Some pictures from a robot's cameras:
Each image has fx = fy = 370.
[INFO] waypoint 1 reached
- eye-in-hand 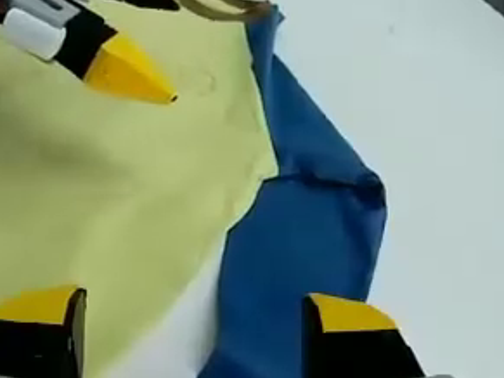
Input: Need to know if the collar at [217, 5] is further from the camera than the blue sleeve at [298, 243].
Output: yes
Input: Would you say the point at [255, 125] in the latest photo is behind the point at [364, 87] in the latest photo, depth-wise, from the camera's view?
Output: no
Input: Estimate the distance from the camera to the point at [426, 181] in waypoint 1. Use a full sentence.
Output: Measured from the camera, the point at [426, 181] in waypoint 1 is 322 mm away.
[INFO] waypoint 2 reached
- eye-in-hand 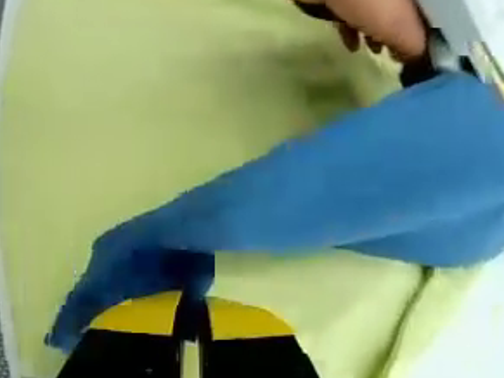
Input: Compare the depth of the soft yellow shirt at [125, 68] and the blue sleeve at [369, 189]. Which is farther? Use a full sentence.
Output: Comparing how far the soft yellow shirt at [125, 68] and the blue sleeve at [369, 189] are from the camera, the farther is the soft yellow shirt.
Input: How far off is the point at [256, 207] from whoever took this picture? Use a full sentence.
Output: In this image, the depth of the point at [256, 207] is roughly 123 mm.
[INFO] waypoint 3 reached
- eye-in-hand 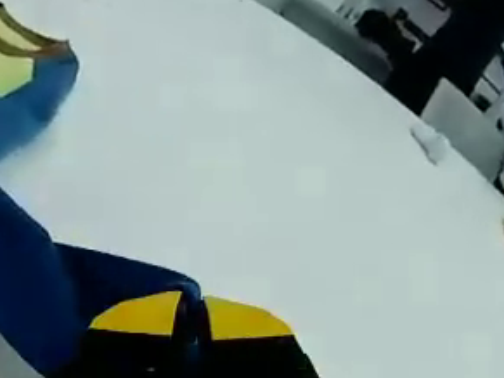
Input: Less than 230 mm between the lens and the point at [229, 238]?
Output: no
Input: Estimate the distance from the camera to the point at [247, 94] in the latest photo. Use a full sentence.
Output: The range from the camera to the point at [247, 94] in the latest photo is 506 mm.
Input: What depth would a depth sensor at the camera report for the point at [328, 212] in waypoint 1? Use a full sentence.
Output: Looking through the camera, the point at [328, 212] in waypoint 1 is about 271 mm away.
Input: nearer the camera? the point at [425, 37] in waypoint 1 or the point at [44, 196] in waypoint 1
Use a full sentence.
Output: Checking the point at [425, 37] in waypoint 1 against the point at [44, 196] in waypoint 1, the one with less depth is the point at [44, 196] in waypoint 1.
